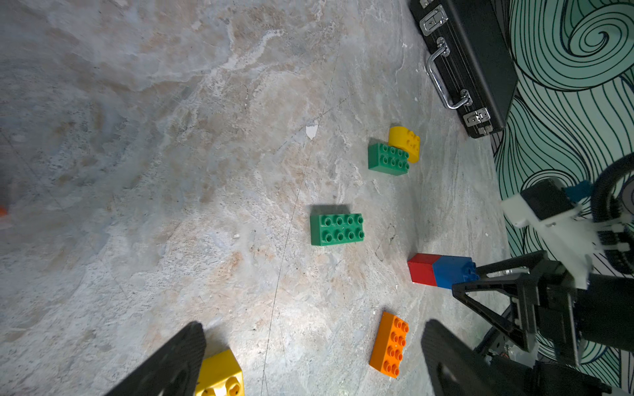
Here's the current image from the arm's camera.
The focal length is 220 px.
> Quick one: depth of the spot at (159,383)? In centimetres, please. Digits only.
6.7
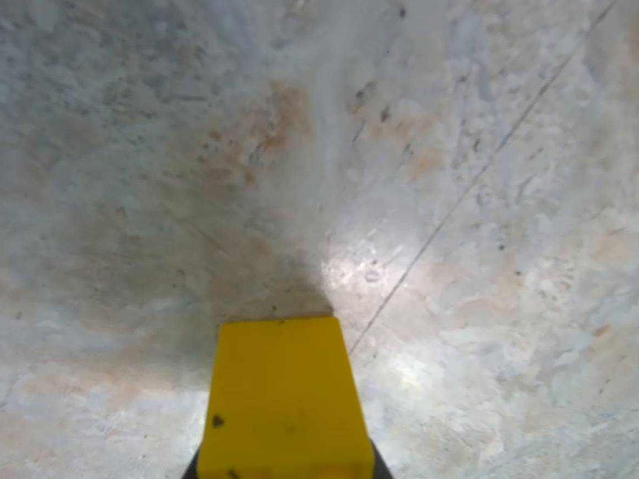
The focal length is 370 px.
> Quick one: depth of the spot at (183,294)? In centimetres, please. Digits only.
9.2
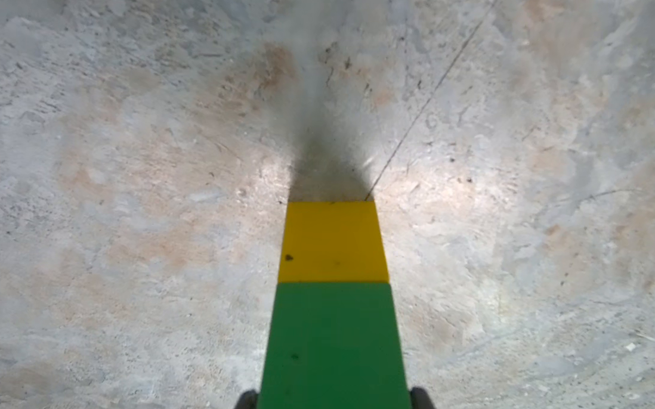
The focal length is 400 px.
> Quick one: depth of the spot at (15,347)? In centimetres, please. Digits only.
18.8
